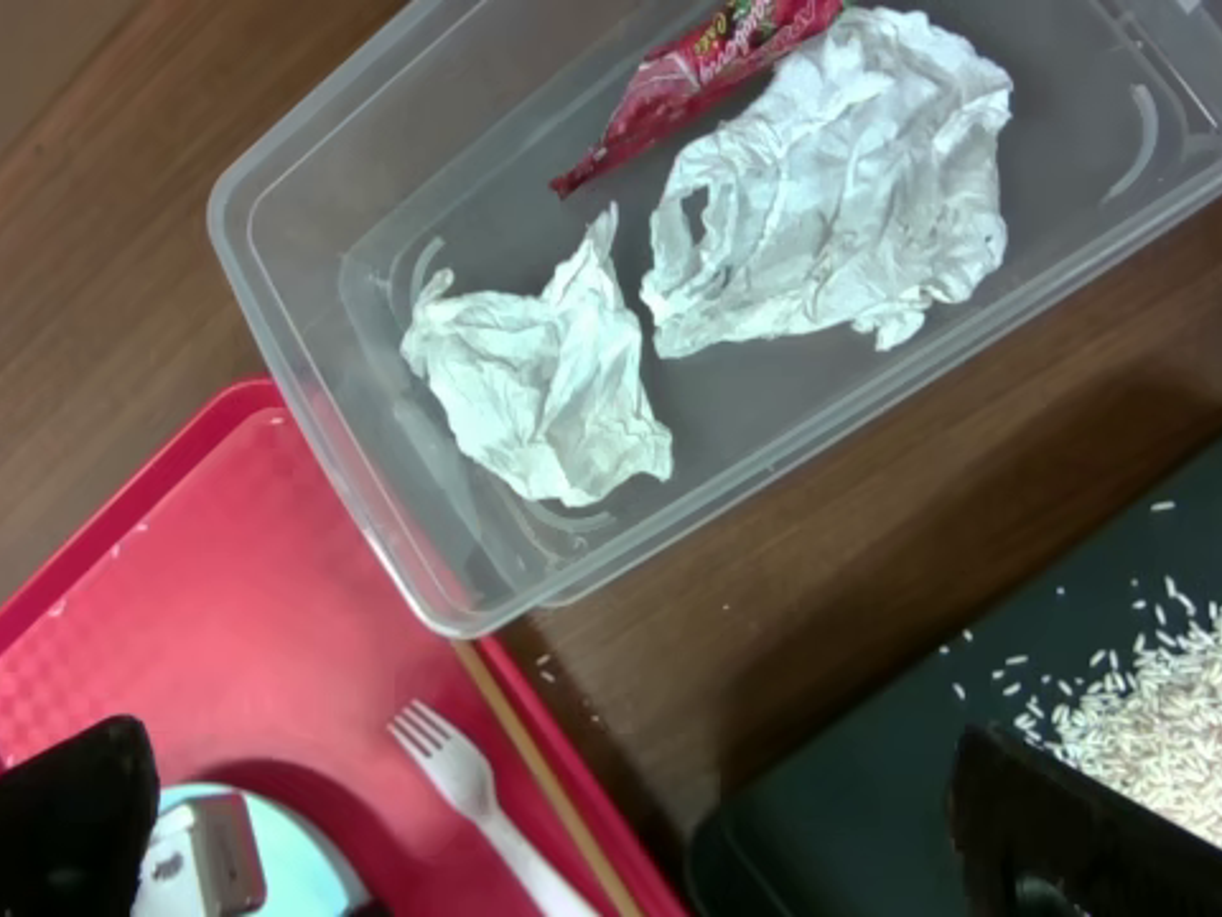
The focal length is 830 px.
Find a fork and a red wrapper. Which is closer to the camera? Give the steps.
Fork: at (446, 755), depth: about 36.2 cm
Red wrapper: at (747, 36), depth: about 30.8 cm
Compare the depths: 30.8 < 36.2
Closer: red wrapper
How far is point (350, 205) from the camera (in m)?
0.337
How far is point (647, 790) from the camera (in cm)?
33.9
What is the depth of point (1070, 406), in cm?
29.6
